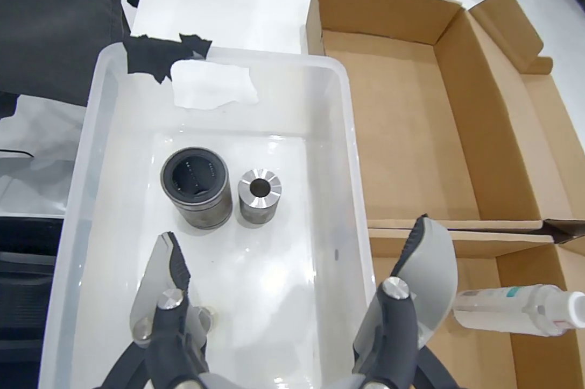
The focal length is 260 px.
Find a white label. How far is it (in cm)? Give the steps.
Position in the image: (211, 86)
Edge pixels: (172, 84), (253, 84)
Size in pixels = 253 - 172 = 81 px
True size: about 7.3 cm
Depth = focal length * true size / size in pixels = 260 * 7.3 / 81 = 23.4 cm
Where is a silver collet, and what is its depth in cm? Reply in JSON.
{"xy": [259, 196], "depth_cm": 24.4}
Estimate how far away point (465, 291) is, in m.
0.27
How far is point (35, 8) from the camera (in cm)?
29.0
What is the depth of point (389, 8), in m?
0.34
